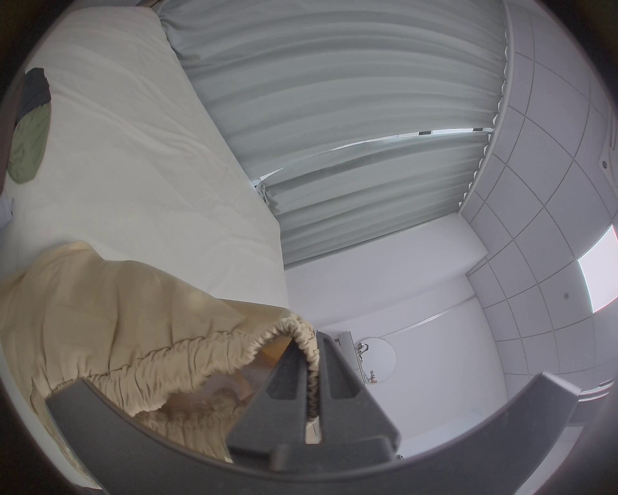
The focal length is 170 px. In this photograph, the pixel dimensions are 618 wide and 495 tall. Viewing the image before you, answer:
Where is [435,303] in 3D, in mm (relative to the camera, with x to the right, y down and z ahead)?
(1983, 868, 2139)

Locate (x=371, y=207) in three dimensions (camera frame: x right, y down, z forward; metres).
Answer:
(0.668, -0.430, 1.700)

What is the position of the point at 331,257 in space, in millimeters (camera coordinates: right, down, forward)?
(301, 125, 2265)

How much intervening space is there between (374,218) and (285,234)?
102.1cm

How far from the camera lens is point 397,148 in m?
1.16

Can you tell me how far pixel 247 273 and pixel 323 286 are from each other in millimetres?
1515

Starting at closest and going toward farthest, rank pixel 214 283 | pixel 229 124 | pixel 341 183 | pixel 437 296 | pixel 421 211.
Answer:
1. pixel 214 283
2. pixel 229 124
3. pixel 341 183
4. pixel 421 211
5. pixel 437 296

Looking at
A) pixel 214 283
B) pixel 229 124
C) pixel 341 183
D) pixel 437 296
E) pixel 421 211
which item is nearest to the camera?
pixel 214 283

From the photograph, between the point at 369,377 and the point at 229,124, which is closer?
the point at 229,124

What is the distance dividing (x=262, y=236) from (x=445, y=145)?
5.968ft

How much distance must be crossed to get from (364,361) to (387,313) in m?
0.79

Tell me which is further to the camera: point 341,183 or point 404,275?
point 404,275

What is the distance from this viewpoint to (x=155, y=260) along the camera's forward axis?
31.8cm

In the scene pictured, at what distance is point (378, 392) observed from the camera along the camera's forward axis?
5.920 ft

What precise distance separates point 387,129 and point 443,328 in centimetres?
273.5

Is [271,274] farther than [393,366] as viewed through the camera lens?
No

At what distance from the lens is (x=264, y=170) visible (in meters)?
1.18

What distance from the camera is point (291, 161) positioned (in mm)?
1152

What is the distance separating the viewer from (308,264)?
230.6cm

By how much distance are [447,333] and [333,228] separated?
237.9 centimetres

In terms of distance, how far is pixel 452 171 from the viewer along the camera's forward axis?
1393mm

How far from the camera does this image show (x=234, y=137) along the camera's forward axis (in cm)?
93.0

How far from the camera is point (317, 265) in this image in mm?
2271
